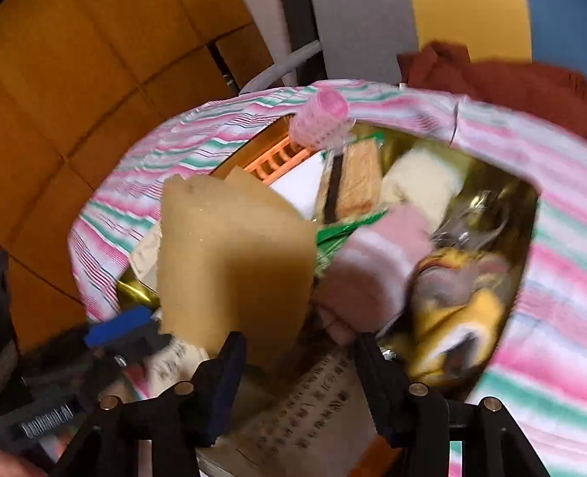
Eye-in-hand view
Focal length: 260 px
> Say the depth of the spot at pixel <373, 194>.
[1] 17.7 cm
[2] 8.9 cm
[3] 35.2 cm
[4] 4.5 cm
1
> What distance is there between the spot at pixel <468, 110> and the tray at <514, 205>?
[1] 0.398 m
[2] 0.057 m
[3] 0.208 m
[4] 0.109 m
3
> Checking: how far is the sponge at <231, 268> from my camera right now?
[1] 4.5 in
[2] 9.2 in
1
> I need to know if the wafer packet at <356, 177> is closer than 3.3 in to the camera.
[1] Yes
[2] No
2
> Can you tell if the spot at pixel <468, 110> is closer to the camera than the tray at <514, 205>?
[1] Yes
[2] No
2
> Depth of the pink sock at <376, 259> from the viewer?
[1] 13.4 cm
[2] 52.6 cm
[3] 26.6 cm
1
